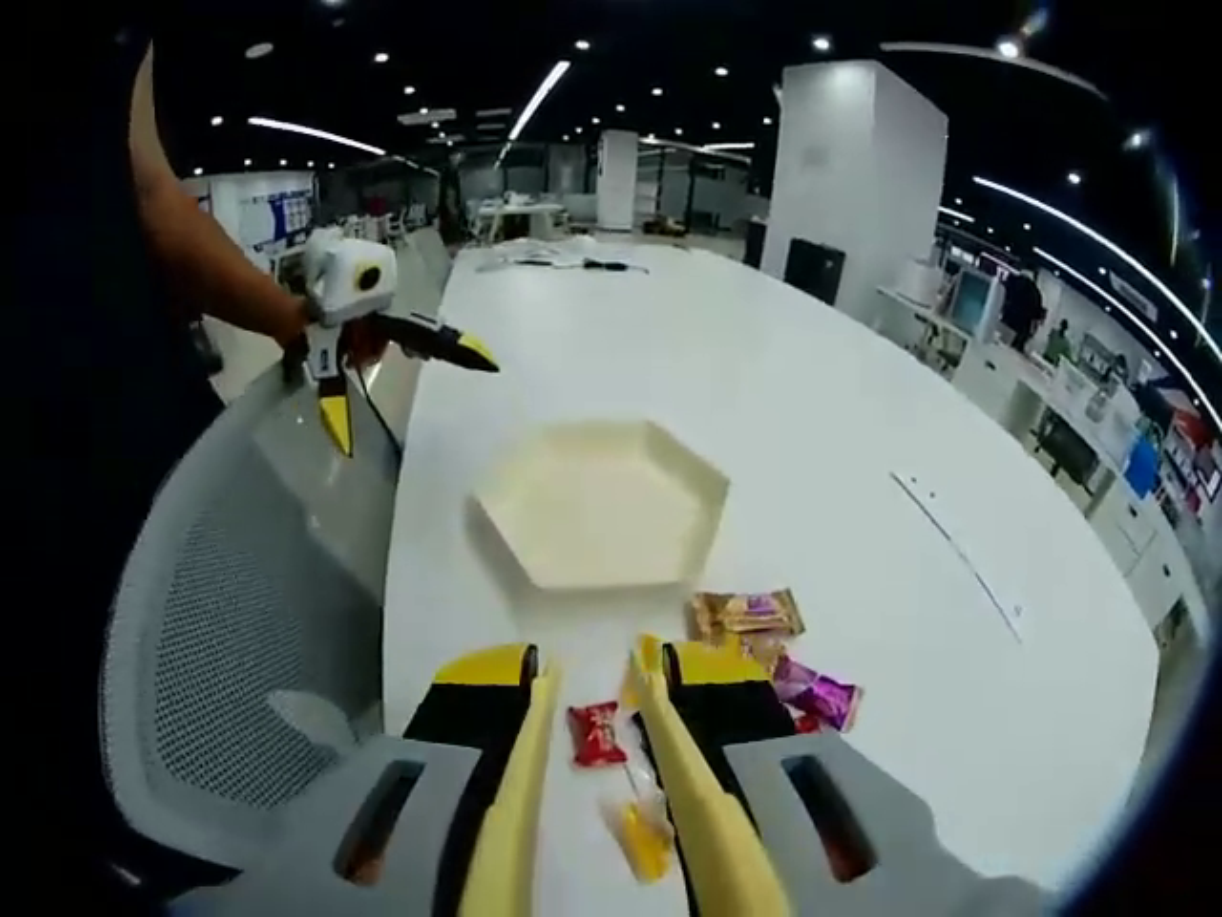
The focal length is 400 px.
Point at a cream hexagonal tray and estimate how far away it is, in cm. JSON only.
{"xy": [600, 505], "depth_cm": 36.1}
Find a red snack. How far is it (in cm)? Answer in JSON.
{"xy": [592, 726], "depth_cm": 20.6}
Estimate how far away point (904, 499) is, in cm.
39.5
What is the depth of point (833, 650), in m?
0.253
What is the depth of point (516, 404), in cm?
49.8
